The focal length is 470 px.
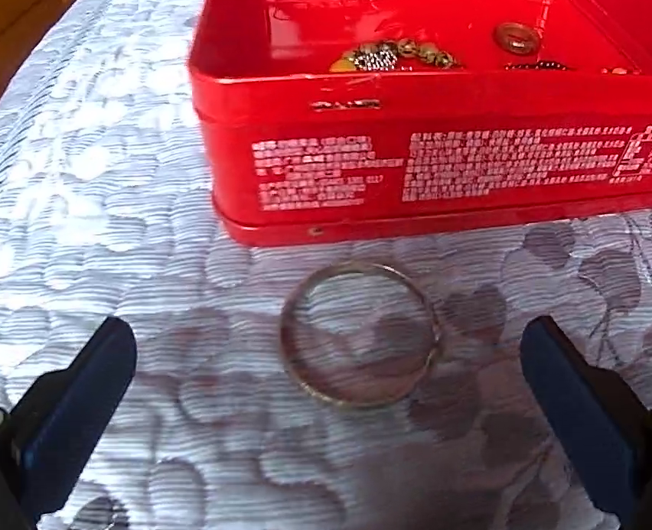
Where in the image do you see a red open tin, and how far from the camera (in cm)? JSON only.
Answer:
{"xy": [479, 151], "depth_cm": 13.3}

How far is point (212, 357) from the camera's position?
0.140m

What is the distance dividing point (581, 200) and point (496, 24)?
0.475ft

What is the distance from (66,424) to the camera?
0.243ft

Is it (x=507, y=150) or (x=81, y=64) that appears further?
(x=81, y=64)

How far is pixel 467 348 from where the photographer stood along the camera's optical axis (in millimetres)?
141

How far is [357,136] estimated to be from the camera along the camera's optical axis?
124 mm

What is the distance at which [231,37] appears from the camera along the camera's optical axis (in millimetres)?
164

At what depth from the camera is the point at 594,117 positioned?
4.87 inches

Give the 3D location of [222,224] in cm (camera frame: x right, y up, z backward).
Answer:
(-3.8, 1.4, -17.1)

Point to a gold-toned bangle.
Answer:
[360,339]

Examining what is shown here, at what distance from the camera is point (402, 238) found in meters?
0.165

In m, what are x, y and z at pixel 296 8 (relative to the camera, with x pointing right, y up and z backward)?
(-0.019, 0.163, -0.269)

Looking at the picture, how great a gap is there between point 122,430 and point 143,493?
0.068 feet

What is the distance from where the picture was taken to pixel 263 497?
0.117m

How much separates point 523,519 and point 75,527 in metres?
0.125

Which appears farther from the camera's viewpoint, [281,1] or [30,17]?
[30,17]

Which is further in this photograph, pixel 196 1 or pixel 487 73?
pixel 196 1

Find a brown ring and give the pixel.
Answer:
(513, 38)

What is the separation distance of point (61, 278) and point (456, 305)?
5.50 inches
